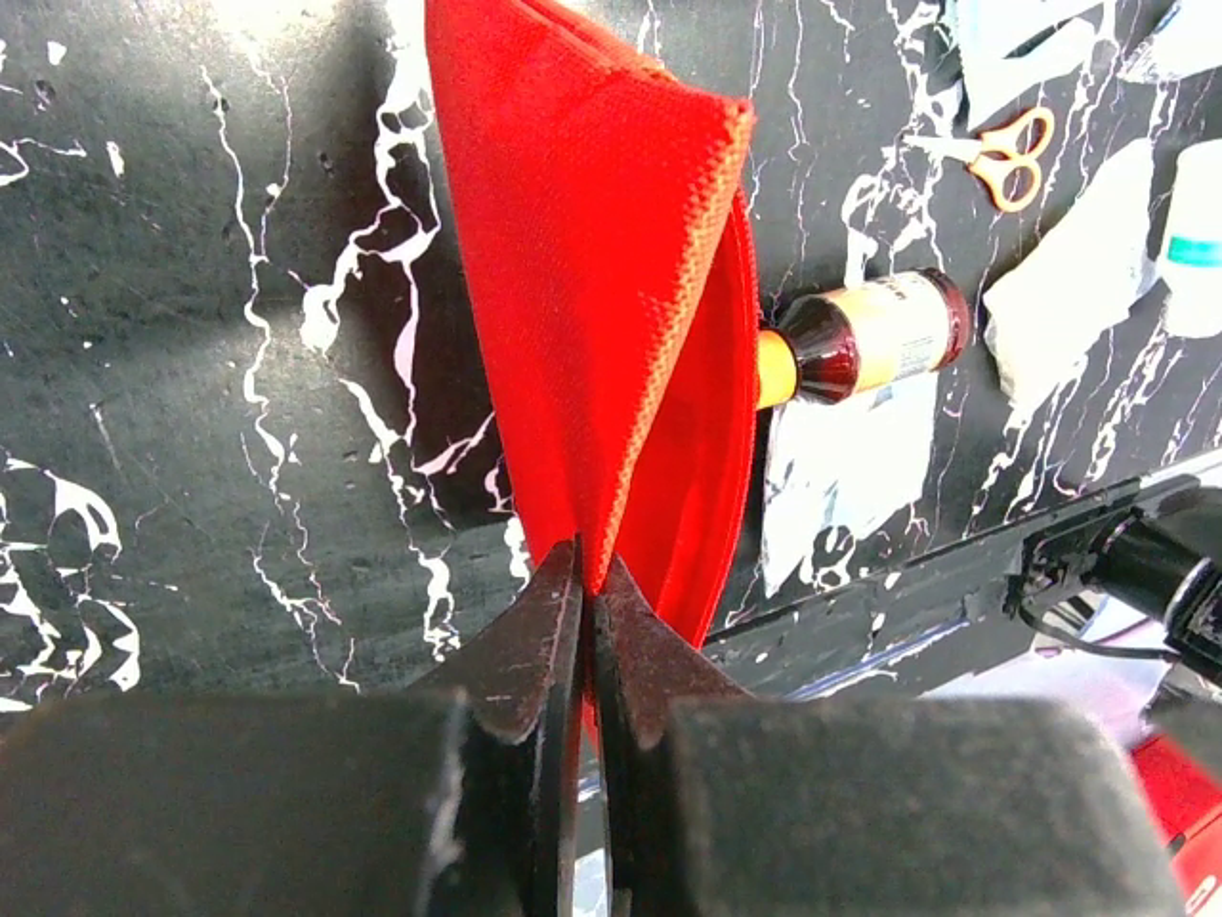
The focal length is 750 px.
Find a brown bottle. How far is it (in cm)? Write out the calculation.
Location: (837, 344)
Opposite edges: (849, 289), (871, 388)
Apparent size = √((871 - 849)² + (388 - 289)²) = 101 px
Real size ≈ 3.9 cm
Distance from the camera = focal length × real size / apparent size = 750 × 3.9 / 101 = 29.0 cm
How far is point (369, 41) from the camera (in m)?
0.201
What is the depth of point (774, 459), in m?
0.323
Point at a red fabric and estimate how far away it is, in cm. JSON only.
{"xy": [592, 167], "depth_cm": 11.2}
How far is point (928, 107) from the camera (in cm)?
30.1
